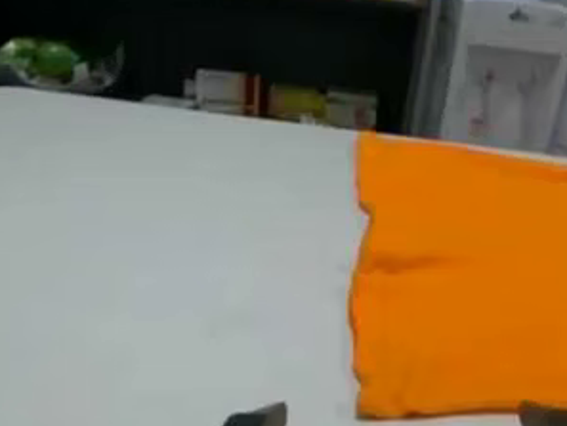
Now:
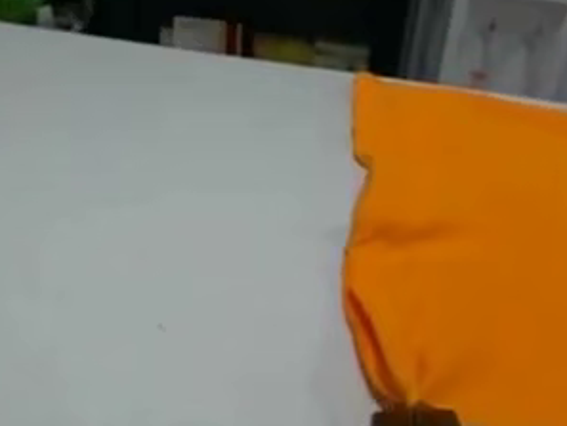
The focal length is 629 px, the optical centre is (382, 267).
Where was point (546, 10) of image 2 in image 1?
[540, 61]
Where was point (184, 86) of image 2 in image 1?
[218, 146]
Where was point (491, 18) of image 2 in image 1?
[489, 68]
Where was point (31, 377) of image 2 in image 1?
[126, 366]
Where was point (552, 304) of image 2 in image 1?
[509, 318]
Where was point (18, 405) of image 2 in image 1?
[120, 384]
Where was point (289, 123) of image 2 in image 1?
[305, 176]
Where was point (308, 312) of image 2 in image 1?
[321, 324]
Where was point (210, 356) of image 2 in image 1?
[251, 353]
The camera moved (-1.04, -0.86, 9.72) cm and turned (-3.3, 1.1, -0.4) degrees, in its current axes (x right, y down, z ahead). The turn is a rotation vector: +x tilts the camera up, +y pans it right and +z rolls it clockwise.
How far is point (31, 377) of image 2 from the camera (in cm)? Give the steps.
Same point in image 1: (126, 366)
Lens distortion: small
Corrected for the turn = (126, 366) rotated by (3.3, -1.1, 0.4) degrees = (113, 328)
Shift in x = 113 - 31 = 82 px
Pixels from centre = 113 - 382 = -269 px
Depth = (focal length × move right - pixels from centre × move ahead) / shift = (629 × (-1.04) - (-269) × 9.72) / 82 = (-654.16 - (-2614.68)) / 82 = 1960.52 / 82 = 23.9 cm
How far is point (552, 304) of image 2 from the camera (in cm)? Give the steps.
Same point in image 1: (509, 318)
Lens distortion: small
Corrected for the turn = (509, 318) rotated by (3.3, -1.1, 0.4) degrees = (496, 282)
Shift in x = 496 - 552 = -56 px
Pixels from centre = 496 - 382 = 114 px
Depth = (focal length × move right - pixels from centre × move ahead) / shift = (629 × (-1.04) - 114 × 9.72) / (-56) = (-654.16 - 1108.08) / (-56) = -1762.24 / (-56) = 31.5 cm
